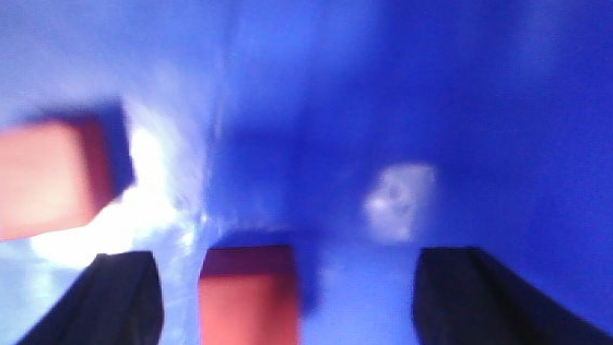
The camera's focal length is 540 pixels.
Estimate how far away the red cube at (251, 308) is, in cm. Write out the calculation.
True span ≈ 3.7 cm
Endpoints: (200, 311), (299, 306)
Span in the image = √((299 − 200)² + (311 − 306)²) = 99 px
Distance = focal length × true span ÷ span in the image = 540 × 3.7 ÷ 99 = 20.2 cm
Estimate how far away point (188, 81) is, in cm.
23.3
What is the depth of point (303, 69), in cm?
23.5
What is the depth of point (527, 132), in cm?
23.9
